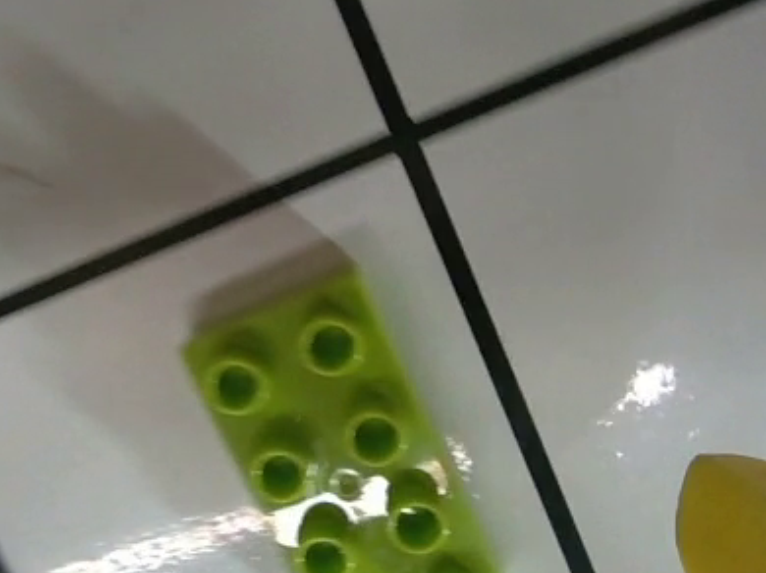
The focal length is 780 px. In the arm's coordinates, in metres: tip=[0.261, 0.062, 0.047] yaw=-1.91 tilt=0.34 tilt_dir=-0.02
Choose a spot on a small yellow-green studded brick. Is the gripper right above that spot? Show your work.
Small yellow-green studded brick: at (348, 491)
Where the gripper would land: (311, 403)
Gap right in the image ≈ 0.006 m
Gap up in the image ≈ -0.015 m
Image right, in the arm's axes = (cos(yaw), sin(yaw)) = (cos(-1.91), sin(-1.91)) = (-0.333, -0.943)
Image up, in the arm's axes = (-sin(yaw), cos(yaw)) = (0.943, -0.333)
Move = gap right × image right + gap up × image up = 0.006 × (-0.333, -0.943) + (-0.015) × (0.943, -0.333) = (-0.016, -0.001) m
New position = tip + move = (0.261, 0.062) + (-0.016, -0.001) = (0.245, 0.061) m
Distance to move = √((-0.016)² + (-0.001)²) = 0.016 m
Lined up (within 0.02 m)? 0.016 < 0.02, so yes
